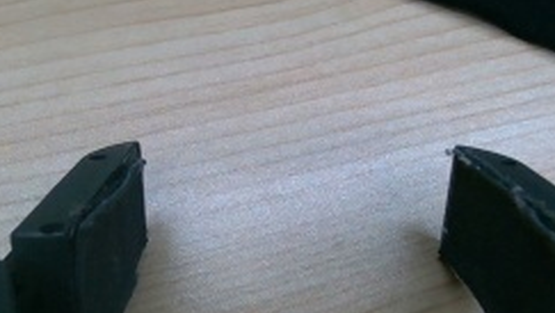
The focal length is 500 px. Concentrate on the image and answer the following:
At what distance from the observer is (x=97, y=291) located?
2.72 inches

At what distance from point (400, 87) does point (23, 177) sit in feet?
0.31

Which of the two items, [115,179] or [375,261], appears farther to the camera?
[375,261]

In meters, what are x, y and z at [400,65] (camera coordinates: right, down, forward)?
(0.032, -0.024, 0.132)

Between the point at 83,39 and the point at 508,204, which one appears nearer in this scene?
the point at 508,204

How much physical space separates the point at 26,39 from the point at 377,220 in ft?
0.34

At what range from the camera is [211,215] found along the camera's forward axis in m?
0.11

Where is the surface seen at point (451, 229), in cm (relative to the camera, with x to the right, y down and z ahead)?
(3.3, 1.4, 9.8)

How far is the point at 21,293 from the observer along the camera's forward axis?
0.06 meters

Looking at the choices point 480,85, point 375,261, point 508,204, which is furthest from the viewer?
point 480,85

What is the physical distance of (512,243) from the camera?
0.247 feet

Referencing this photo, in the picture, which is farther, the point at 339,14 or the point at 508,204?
the point at 339,14

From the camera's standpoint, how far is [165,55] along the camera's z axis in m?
0.13

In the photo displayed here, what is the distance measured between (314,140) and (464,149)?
3.7 centimetres

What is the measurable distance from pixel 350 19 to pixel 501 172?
73mm

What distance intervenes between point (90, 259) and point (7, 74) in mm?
81

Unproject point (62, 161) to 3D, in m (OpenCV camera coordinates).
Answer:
(-0.050, 0.001, 0.113)

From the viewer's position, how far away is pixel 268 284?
4.02 inches

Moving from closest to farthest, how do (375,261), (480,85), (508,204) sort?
(508,204) < (375,261) < (480,85)

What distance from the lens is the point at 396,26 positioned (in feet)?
0.46

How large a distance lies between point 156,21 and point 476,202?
0.10 meters

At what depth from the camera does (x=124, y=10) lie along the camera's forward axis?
13.8cm

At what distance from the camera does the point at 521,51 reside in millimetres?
137
